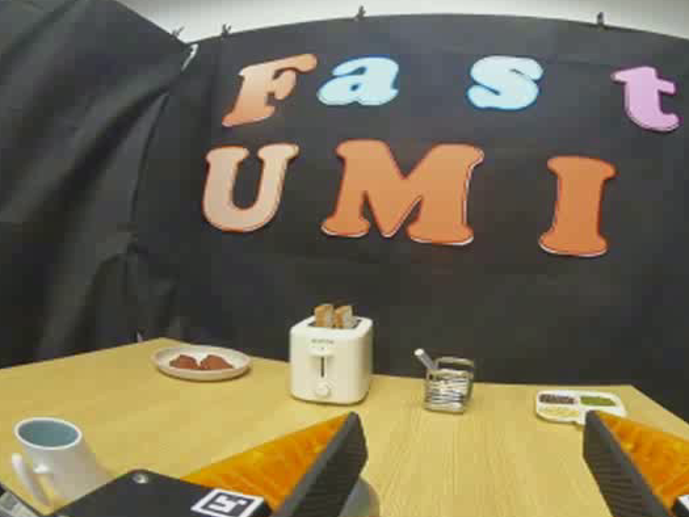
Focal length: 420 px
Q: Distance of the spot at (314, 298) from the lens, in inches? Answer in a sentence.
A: The spot at (314, 298) is at a depth of 43.9 in.
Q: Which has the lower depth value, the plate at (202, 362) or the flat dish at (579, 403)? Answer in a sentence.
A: For the plate at (202, 362) versus the flat dish at (579, 403), closer to the camera is the flat dish.
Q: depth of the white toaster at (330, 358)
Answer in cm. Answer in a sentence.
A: From the lens, the white toaster at (330, 358) is about 75.8 cm away.
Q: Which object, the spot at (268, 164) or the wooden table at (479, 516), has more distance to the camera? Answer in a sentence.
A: Looking at the spot at (268, 164) and the wooden table at (479, 516), the one further back is the spot at (268, 164).
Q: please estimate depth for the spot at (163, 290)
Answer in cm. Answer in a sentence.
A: The z-distance from the camera to the spot at (163, 290) is 129.8 cm.
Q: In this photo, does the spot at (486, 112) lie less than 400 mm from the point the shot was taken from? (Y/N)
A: N.
